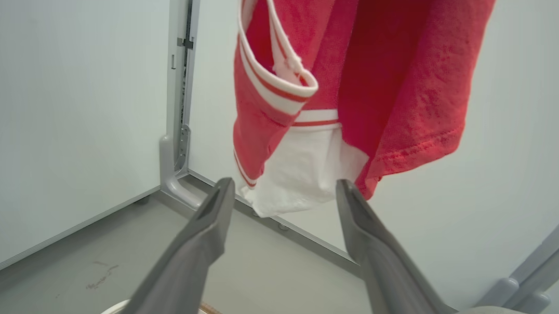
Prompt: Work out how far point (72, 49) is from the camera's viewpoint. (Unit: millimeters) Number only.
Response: 438

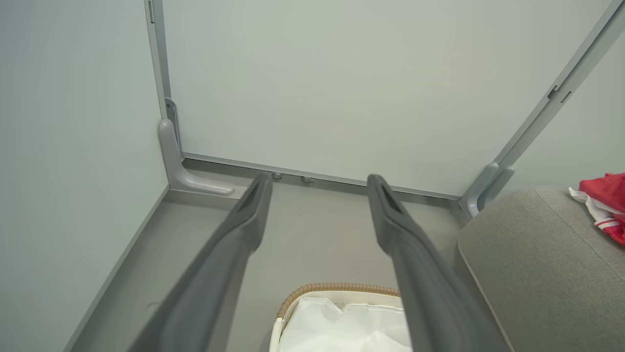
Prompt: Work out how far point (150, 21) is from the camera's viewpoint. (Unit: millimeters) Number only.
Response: 382

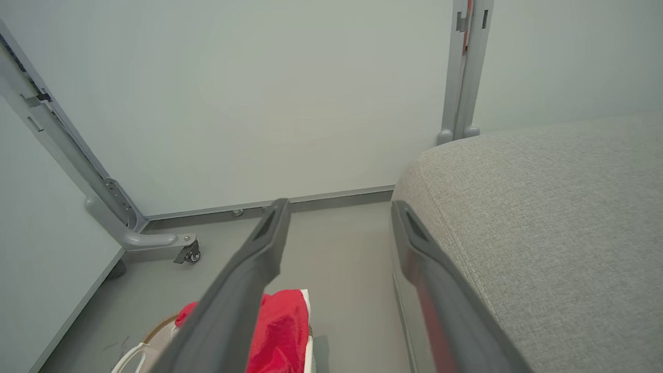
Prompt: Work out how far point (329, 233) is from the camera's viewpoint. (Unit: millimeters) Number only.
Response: 747

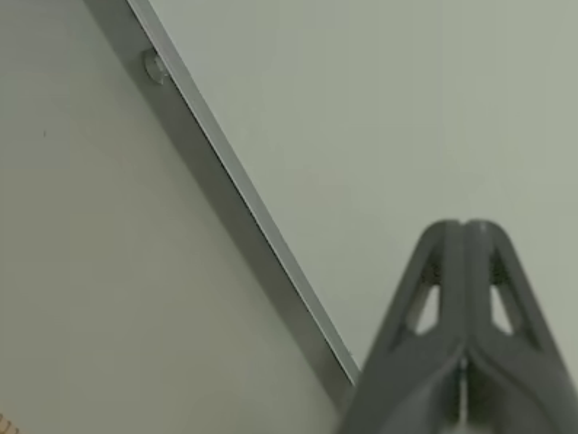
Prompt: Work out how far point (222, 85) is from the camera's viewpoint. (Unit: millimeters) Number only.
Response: 701

